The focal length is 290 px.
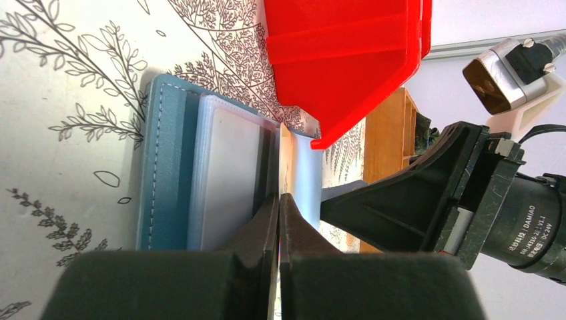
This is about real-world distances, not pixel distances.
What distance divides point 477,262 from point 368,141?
469 mm

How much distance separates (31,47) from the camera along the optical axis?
69 mm

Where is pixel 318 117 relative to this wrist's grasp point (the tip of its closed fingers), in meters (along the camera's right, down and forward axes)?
(0.021, -0.044, 0.013)

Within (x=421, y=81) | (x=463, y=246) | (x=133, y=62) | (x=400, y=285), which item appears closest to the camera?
(x=400, y=285)

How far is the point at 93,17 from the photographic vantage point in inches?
3.20

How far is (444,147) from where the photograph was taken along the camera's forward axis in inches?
7.23

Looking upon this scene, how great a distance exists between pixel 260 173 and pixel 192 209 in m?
0.045

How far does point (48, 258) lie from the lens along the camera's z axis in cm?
7.5

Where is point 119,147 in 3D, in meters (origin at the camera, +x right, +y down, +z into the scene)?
(-0.052, -0.005, 0.090)

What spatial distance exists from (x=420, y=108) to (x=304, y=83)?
0.695 meters

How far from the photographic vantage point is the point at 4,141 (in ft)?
0.217

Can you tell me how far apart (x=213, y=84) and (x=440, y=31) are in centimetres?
73.2

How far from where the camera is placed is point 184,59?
4.36 inches

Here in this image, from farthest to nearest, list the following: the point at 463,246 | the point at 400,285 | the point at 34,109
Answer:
the point at 463,246 → the point at 34,109 → the point at 400,285

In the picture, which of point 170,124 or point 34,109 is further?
point 170,124

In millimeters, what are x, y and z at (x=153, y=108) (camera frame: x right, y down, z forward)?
(-44, -18, 95)

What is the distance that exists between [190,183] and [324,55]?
0.288ft

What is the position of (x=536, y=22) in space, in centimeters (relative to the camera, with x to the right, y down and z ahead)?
(51.8, -28.9, 58.5)

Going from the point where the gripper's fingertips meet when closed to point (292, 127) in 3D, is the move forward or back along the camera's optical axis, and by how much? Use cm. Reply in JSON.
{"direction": "forward", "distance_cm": 4.4}

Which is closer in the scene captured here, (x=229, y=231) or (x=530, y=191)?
(x=229, y=231)

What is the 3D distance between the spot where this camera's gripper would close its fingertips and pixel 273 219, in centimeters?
4.4

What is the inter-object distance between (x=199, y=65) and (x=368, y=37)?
0.245ft

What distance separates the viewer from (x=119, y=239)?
0.300ft

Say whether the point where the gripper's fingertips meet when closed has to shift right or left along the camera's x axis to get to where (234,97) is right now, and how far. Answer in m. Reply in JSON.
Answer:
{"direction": "left", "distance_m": 0.022}

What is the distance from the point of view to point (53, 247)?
76 millimetres

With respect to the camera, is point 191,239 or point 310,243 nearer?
point 310,243

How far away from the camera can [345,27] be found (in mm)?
131
